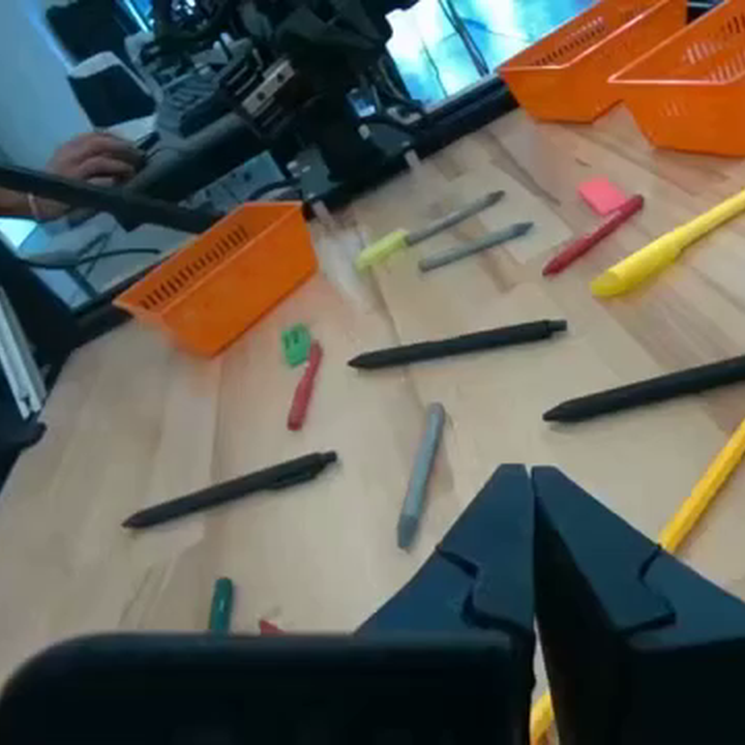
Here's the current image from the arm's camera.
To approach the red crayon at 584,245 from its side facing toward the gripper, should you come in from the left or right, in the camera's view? left
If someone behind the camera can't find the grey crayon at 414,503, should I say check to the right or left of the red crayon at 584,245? left
